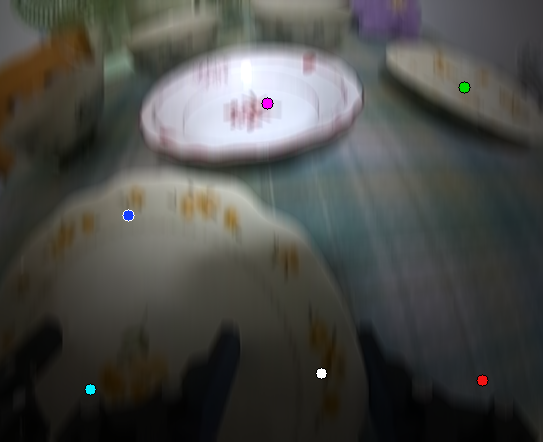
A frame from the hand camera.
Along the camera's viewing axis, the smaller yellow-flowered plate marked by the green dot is 27 cm out.
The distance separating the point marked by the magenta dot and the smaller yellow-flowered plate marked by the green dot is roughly 25 cm.
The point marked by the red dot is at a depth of 10 cm.
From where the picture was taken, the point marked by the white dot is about 9 cm away.
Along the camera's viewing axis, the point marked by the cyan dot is 11 cm out.
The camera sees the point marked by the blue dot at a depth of 15 cm.
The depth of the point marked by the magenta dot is 24 cm.
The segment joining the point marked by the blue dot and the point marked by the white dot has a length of 13 cm.
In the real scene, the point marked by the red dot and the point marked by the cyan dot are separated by 21 cm, point to point.
